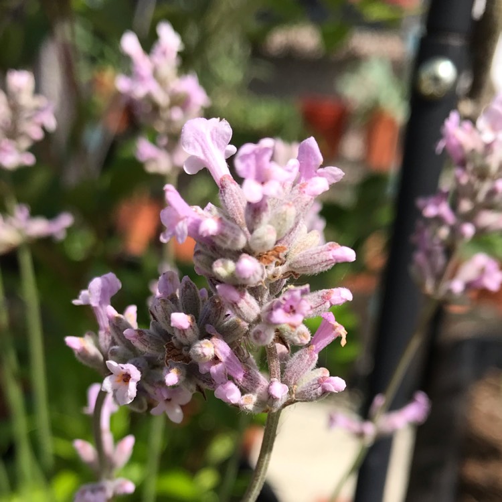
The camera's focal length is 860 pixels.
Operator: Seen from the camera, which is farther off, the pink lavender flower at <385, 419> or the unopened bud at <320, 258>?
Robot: the pink lavender flower
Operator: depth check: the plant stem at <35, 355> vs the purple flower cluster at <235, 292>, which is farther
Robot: the plant stem
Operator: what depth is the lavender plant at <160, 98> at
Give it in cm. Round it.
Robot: 20 cm
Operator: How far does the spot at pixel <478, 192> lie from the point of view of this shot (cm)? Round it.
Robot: 17 cm
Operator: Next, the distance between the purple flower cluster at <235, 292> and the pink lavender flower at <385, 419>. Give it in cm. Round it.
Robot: 9 cm
